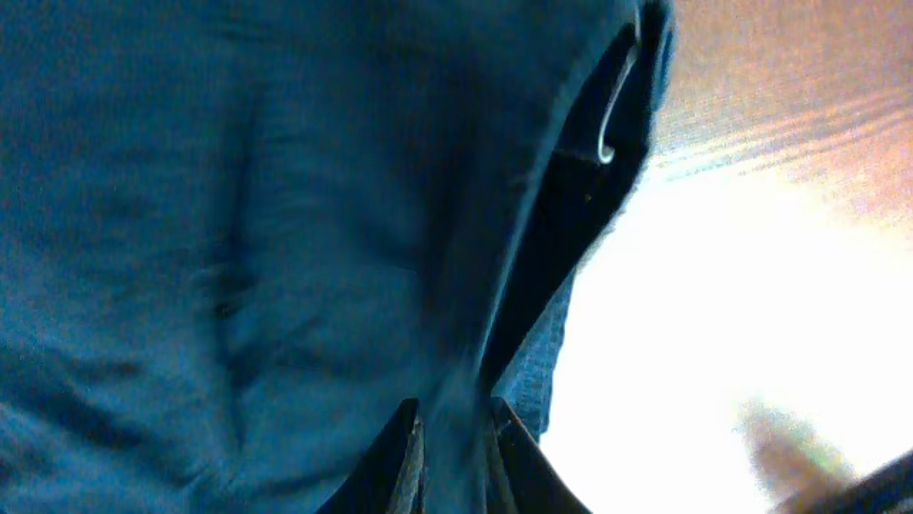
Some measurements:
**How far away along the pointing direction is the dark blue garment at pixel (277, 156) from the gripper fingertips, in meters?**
around 0.152 m

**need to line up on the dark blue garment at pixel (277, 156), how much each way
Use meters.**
0.088 m left and 0.018 m up

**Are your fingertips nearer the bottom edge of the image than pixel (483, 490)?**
no

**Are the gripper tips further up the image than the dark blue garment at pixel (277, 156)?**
no

